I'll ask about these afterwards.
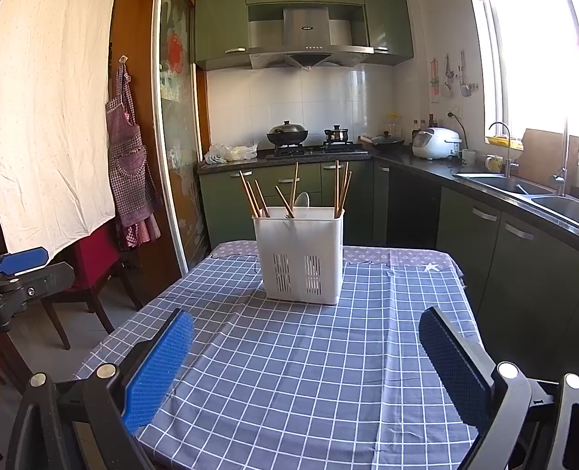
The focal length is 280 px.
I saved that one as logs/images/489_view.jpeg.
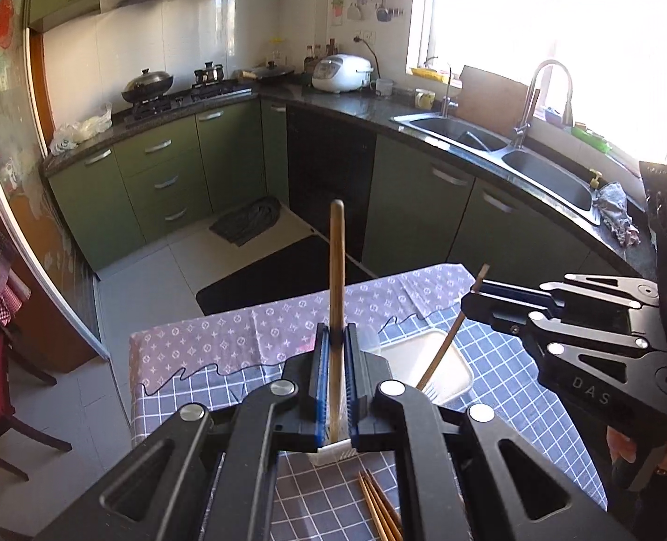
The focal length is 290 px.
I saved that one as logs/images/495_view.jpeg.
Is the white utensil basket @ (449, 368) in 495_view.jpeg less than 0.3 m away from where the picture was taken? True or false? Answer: true
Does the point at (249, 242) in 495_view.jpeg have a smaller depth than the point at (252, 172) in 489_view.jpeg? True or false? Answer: true
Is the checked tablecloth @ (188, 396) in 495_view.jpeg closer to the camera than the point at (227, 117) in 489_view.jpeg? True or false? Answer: true
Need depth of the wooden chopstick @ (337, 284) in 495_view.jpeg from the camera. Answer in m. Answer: about 0.12 m
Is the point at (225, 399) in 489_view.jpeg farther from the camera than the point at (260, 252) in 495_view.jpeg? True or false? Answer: false
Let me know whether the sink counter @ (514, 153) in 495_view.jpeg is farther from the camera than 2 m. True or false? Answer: false
